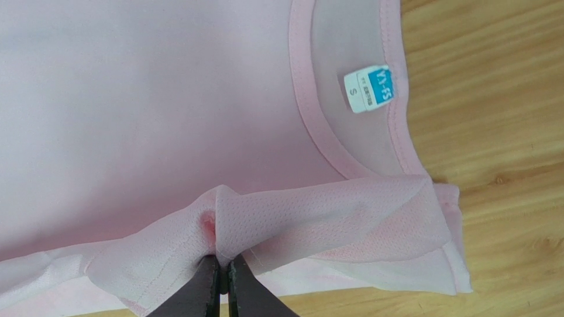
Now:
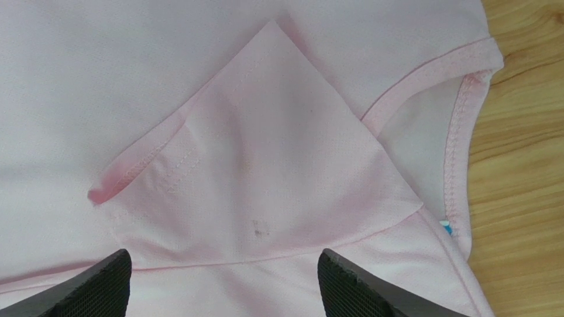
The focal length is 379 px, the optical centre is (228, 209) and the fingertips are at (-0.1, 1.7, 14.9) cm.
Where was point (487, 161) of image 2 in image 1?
[418, 9]
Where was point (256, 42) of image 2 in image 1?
out of view
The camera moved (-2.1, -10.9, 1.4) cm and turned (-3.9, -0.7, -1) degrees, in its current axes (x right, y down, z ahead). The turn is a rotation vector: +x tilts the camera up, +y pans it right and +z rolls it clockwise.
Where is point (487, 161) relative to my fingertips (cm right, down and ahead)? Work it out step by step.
Match in image 1: (418, 9)
Lens distortion: small
Corrected for the turn = (418, 9) rotated by (3.9, 0.7, 1) degrees = (435, -23)
Parallax in y = -23 − 161 = -184 px
Pixels from centre = -23 − 209 = -232 px
Depth = (focal length × move down − pixels from centre × move ahead) ÷ parallax = (379 × (-10.9) − (-232) × 1.4) ÷ (-184) = (-4131.1 − (-324.8)) ÷ (-184) = -3806.3 ÷ (-184) = 20.7 cm
Right of the camera ≈ 14.4 cm
Down from the camera ≈ -2.7 cm
From the fingertips = (right, down, depth) − fingertips = (14.4, -2.7, 20.7) − (-0.1, 1.7, 14.9) = (14.5, -4.4, 5.8) cm
Between the fingers? no
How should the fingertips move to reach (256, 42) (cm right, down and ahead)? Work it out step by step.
Match in image 1: out of view, so can't triangulate
Depth ≈ 19.9 cm
Right of the camera = (x − centre x) × depth ÷ focal length = (256 − 228) × 19.9 ÷ 379 = 1.5 cm
Down from the camera = (y − centre y) × depth ÷ focal length = (42 − 209) × 19.9 ÷ 379 = -8.8 cm
From the fingertips = (right, down, depth) − fingertips = (1.5, -8.8, 19.9) − (-0.1, 1.7, 14.9) = (1.6, -10.5, 5.0) cm
Between the fingers? no
